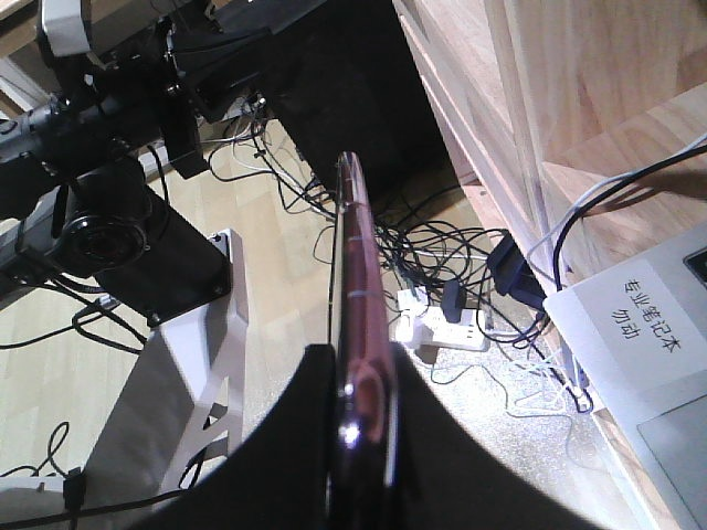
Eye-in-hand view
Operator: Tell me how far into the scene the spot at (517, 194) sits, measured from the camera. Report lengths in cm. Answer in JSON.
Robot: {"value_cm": 59.5}
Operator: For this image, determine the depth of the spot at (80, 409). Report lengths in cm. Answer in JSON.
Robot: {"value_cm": 161.6}
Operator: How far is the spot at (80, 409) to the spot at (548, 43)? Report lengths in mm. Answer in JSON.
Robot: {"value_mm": 1673}
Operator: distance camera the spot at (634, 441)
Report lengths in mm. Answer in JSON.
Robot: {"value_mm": 298}
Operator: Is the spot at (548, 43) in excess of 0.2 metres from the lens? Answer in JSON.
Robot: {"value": true}
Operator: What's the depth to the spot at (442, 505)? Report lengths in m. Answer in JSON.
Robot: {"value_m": 0.062}
